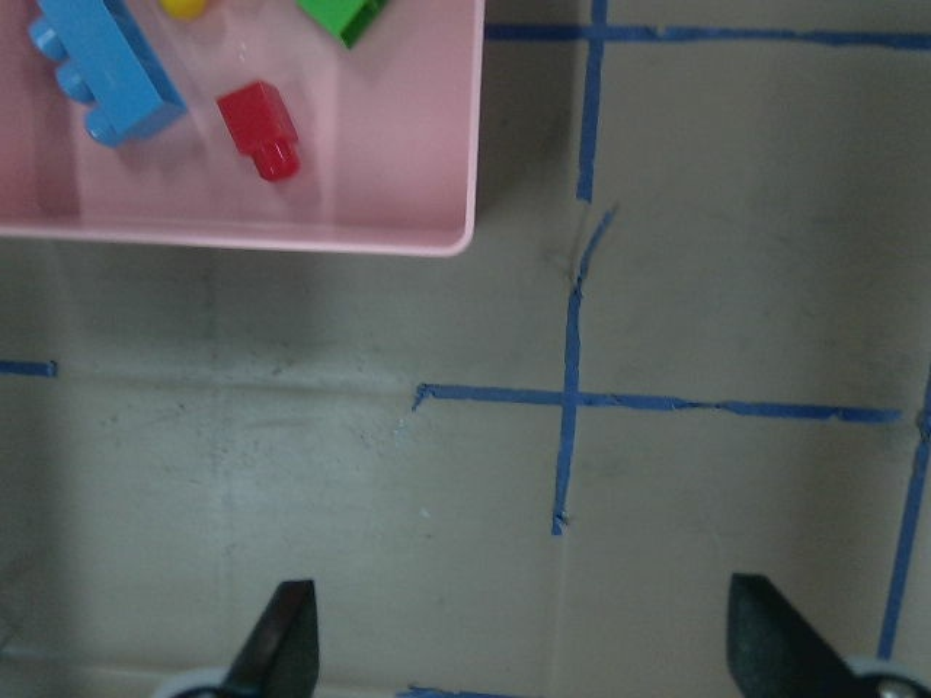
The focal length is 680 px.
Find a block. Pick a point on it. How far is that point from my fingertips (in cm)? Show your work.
Where the fingertips would meet: at (518, 592), depth ≈ 16.0 cm
Block: at (111, 71), depth ≈ 41.5 cm
Ahead = object depth − fingertip depth = 41.5 − 16.0 = 25.5 cm
Right of the fingertips ≈ -23.2 cm
Down from the fingertips ≈ -22.8 cm
Distance = √(ahead² + right² + down²) = √(25.5² + (-23.2)² + (-22.8)²) = 41.3 cm
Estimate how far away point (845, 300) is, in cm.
44.1
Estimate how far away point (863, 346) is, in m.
0.445
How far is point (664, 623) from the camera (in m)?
0.492
